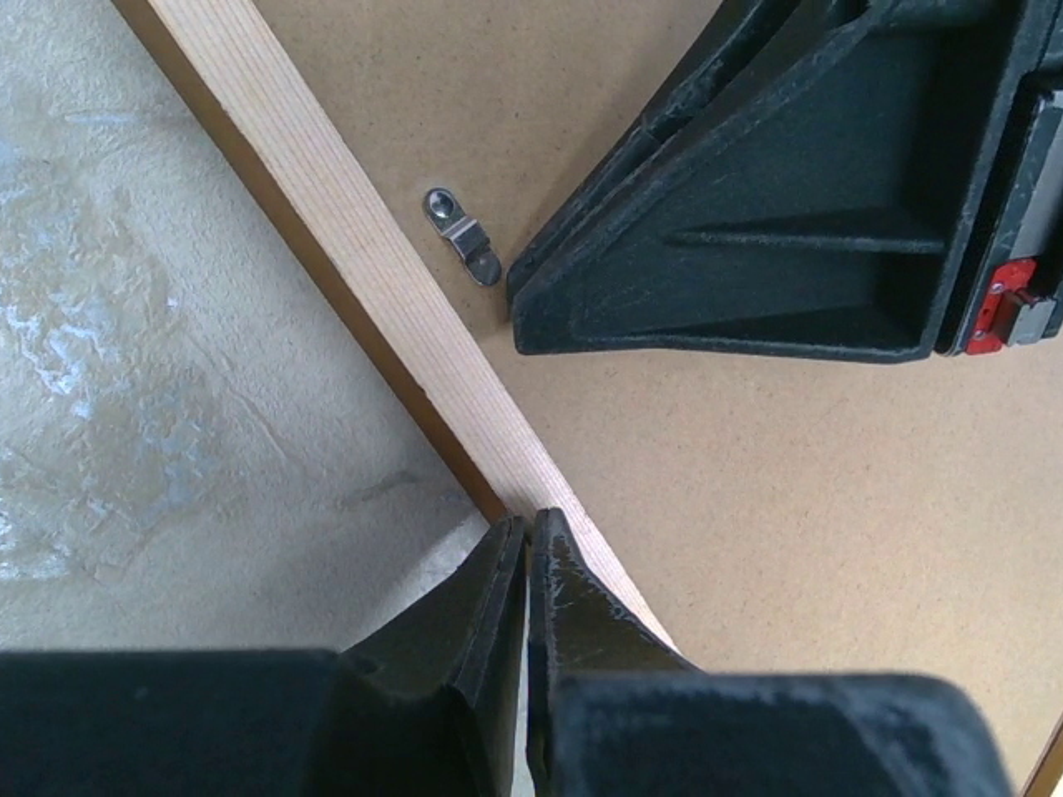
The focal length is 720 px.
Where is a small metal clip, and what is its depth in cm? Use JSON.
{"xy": [457, 228], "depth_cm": 14.8}
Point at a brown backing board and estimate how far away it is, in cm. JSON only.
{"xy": [824, 555], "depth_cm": 21.5}
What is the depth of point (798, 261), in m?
0.134
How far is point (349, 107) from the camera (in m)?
0.137
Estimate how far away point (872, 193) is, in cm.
12.7
